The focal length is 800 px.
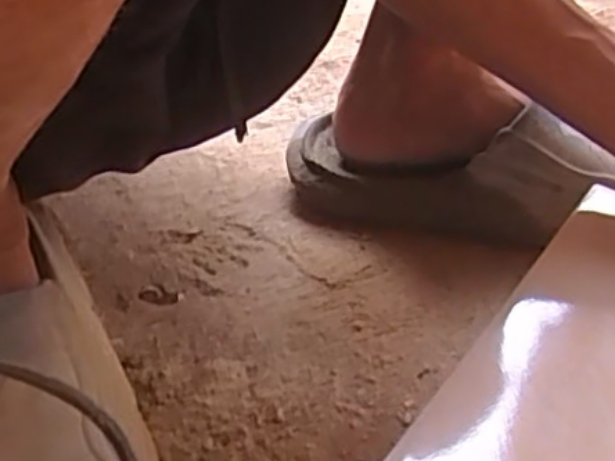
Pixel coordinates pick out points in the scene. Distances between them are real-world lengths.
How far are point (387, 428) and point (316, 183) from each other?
196 mm

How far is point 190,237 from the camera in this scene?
559 millimetres

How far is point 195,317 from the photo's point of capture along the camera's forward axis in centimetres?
50.3

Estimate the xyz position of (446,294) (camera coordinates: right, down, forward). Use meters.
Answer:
(0.090, 0.041, 0.513)

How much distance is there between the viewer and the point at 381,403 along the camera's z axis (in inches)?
17.67

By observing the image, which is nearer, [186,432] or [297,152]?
[186,432]

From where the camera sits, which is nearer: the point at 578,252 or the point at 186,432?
the point at 578,252

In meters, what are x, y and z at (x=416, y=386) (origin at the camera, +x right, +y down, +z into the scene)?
(0.062, 0.086, 0.455)

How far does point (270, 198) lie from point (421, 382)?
0.20m

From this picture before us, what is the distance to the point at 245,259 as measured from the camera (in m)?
0.54

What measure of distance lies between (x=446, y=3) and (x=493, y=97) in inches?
5.06

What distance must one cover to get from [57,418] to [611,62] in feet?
1.00

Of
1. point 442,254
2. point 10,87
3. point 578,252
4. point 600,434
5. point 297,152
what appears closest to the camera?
point 10,87

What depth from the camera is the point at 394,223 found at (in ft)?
1.81

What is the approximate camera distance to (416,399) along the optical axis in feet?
1.47

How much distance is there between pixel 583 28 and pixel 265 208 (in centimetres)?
27.9

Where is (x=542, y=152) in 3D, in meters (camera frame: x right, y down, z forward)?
(0.152, -0.049, 0.501)

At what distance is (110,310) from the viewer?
509mm

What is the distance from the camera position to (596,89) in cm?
38.7

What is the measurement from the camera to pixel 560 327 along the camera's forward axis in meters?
0.35

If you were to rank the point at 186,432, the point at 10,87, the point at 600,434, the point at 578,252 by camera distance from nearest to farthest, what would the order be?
the point at 10,87
the point at 600,434
the point at 578,252
the point at 186,432

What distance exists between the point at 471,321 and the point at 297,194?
17.2cm

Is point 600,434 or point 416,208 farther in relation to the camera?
point 416,208
